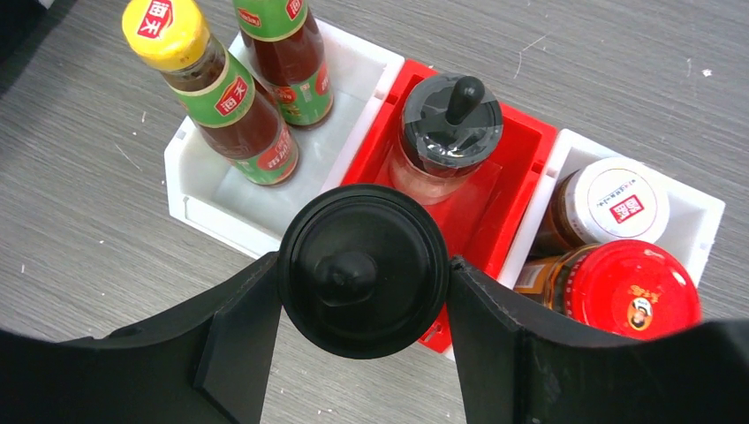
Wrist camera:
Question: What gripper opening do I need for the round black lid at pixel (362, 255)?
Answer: Roughly 5.8 cm.

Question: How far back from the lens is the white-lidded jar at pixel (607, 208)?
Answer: Roughly 23.6 cm.

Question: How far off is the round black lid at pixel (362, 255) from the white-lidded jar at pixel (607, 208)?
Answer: Roughly 18.9 cm.

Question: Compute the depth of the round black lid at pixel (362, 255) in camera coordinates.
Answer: Roughly 12.2 cm.

